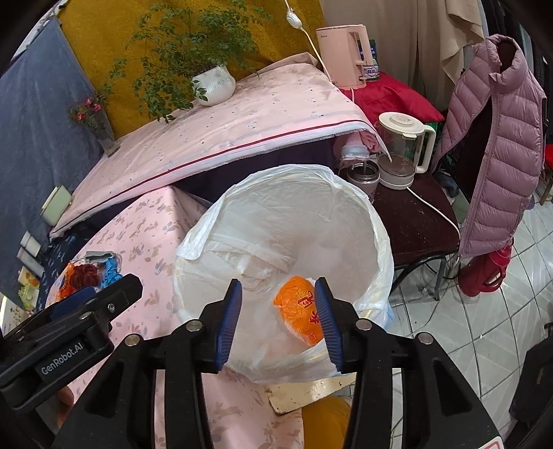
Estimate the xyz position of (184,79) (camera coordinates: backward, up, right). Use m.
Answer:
(-0.591, 0.568, -0.349)

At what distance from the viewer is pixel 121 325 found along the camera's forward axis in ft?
0.766

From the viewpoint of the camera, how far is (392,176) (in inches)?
22.33

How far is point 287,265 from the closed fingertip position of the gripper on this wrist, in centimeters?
30.6

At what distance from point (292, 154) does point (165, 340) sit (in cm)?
52.8

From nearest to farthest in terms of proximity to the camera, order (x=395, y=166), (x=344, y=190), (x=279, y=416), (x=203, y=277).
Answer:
(x=344, y=190) → (x=203, y=277) → (x=279, y=416) → (x=395, y=166)

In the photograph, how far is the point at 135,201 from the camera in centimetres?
45.2

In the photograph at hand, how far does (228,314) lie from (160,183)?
44.4 centimetres

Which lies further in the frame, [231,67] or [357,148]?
[231,67]

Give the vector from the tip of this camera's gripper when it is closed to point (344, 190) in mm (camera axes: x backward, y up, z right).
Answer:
(-121, 87, 80)

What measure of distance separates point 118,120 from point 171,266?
1.223m

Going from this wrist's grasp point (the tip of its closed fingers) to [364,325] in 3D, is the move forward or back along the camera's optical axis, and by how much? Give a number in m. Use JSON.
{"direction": "back", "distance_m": 0.055}

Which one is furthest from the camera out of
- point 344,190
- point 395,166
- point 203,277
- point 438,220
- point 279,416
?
point 395,166

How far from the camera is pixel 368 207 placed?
21.7 centimetres

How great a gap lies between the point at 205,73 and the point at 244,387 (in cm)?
82.1

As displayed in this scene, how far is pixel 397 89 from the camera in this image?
0.521 metres

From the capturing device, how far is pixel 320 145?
529 millimetres

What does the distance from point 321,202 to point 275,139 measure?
0.155 m

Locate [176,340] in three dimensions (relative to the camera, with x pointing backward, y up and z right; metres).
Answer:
(-0.066, -0.040, -0.038)

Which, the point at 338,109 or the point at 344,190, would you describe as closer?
the point at 344,190

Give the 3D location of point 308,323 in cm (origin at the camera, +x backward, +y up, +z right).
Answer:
(-35.1, -16.0, 5.4)

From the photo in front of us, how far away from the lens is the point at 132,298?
0.112m

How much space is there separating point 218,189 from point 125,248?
13.63 inches

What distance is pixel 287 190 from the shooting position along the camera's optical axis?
310 millimetres

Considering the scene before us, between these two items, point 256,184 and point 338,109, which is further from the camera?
point 338,109

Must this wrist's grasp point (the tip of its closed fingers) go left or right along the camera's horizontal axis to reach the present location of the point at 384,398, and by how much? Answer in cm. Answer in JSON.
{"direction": "right", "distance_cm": 2.9}

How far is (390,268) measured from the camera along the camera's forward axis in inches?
6.76
